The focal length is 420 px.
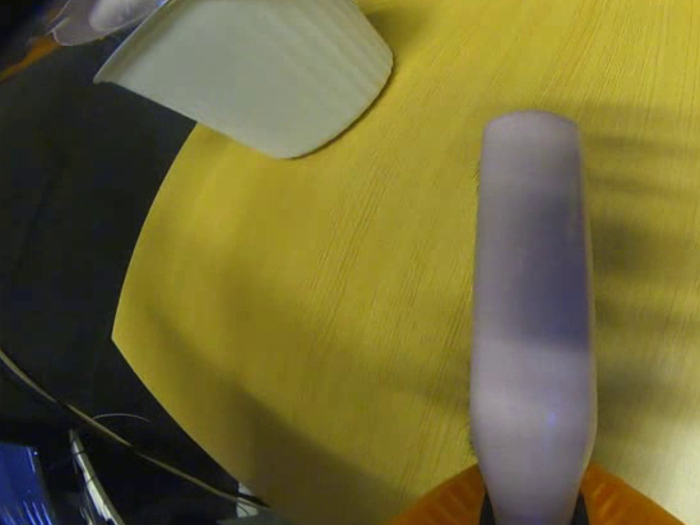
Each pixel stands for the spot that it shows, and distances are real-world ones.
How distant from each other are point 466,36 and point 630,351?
25.1cm

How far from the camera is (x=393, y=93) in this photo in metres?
0.26

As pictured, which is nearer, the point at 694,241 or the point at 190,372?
the point at 694,241

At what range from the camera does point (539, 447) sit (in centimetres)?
7.8

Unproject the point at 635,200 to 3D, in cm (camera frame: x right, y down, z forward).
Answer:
(12.4, -3.6, 14.9)

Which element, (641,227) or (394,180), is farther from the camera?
(394,180)

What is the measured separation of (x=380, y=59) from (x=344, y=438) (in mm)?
267

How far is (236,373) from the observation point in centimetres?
28.3

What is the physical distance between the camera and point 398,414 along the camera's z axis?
0.649 feet

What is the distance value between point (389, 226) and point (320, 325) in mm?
76

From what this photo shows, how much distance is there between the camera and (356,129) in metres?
0.26

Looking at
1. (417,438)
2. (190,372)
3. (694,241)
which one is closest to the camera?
(694,241)

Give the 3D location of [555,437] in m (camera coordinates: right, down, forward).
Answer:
(0.045, 0.047, 0.077)

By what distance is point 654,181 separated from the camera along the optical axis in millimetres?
145

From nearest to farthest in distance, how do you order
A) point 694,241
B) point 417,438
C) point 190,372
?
point 694,241, point 417,438, point 190,372

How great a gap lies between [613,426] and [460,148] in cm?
17.9

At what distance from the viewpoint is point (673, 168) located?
0.462ft

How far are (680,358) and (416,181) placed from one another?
17.0 cm

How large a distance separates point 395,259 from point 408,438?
0.352 ft

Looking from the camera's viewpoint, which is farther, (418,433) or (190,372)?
(190,372)

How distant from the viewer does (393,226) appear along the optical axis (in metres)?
0.22

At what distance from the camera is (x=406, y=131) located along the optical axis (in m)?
0.24

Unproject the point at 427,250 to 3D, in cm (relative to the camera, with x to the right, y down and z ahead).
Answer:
(4.0, -0.7, 20.8)
